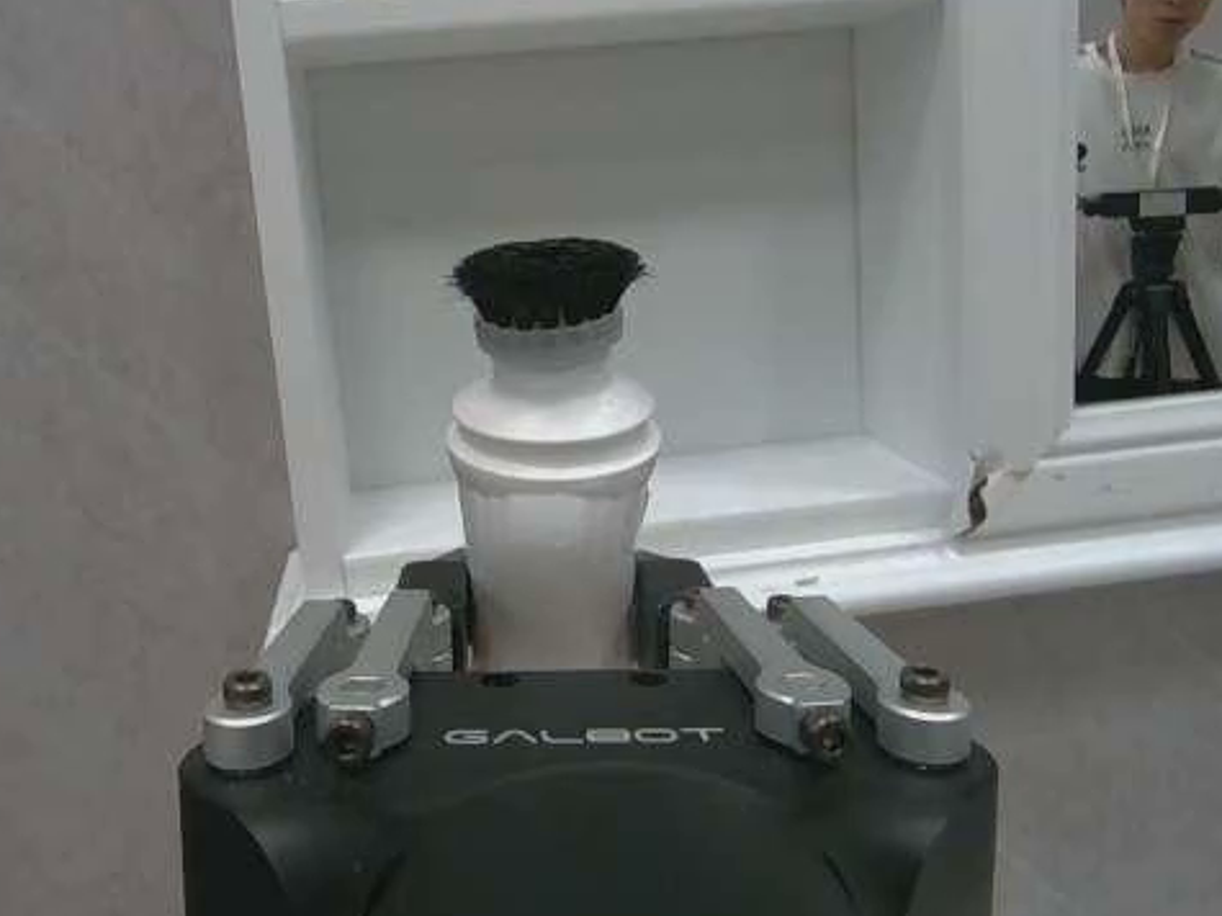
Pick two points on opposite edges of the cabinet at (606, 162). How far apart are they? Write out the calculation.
Actual span ≈ 31.0 cm
Opposite edges: (250, 162), (1068, 162)
Apparent span = 1068 - 250 = 818 px
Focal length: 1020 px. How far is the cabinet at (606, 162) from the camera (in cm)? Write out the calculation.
Depth = focal length × actual span / apparent span = 1020 × 31.0 / 818 = 38.7 cm
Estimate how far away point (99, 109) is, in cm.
45.7
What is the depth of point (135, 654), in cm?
49.8
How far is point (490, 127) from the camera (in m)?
0.466
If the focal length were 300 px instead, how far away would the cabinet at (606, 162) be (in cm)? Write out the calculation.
Depth = focal length × actual span / apparent span = 300 × 31.0 / 818 = 11.4 cm
